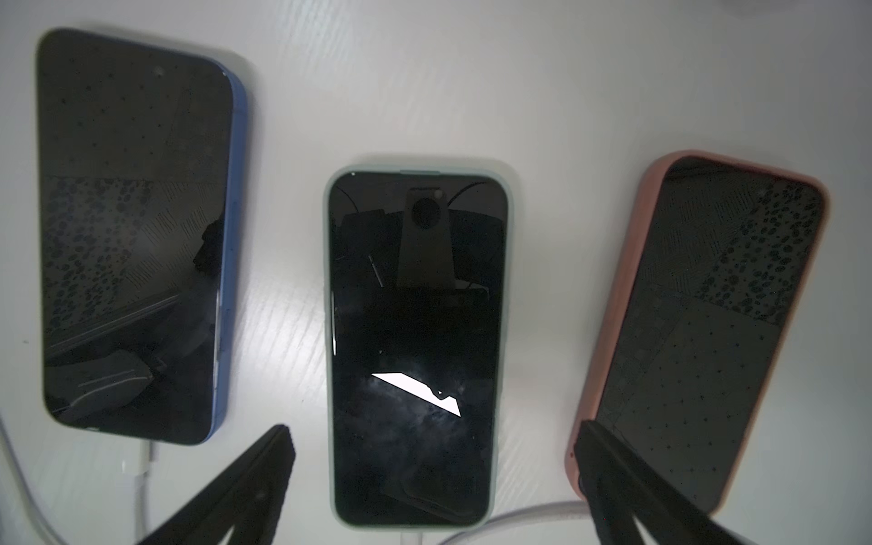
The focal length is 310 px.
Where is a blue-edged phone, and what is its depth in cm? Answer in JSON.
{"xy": [132, 236], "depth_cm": 12.0}
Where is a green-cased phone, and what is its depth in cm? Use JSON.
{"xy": [415, 349], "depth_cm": 12.9}
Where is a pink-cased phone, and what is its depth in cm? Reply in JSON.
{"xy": [708, 330], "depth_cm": 13.1}
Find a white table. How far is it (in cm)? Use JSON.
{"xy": [471, 95], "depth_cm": 12.6}
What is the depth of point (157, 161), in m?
0.116
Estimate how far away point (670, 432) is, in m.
0.136
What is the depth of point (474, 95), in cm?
12.6
